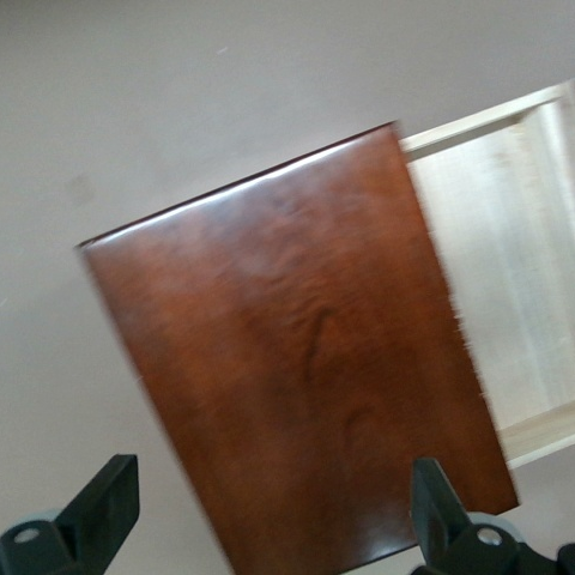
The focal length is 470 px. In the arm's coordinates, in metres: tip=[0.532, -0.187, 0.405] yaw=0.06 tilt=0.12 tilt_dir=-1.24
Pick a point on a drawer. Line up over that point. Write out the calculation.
Drawer: pixel (519, 194)
Spot straight below the gripper: (284, 320)
Gap right in the image ≈ 0.230 m
Gap up in the image ≈ 0.093 m
Image right, in the arm's axes = (cos(yaw), sin(yaw)) = (cos(0.06), sin(0.06)) = (0.998, 0.060)
Image up, in the arm's axes = (-sin(yaw), cos(yaw)) = (-0.060, 0.998)
Move = gap right × image right + gap up × image up = 0.230 × (0.998, 0.060) + 0.093 × (-0.060, 0.998) = (0.224, 0.107) m
Goal = tip + move = (0.532, -0.187) + (0.224, 0.107) = (0.756, -0.080) m
Length of the move = √(0.224² + 0.107²) = 0.248 m
Already lined up (within 0.02 m)? 0.248 ≥ 0.02, so no
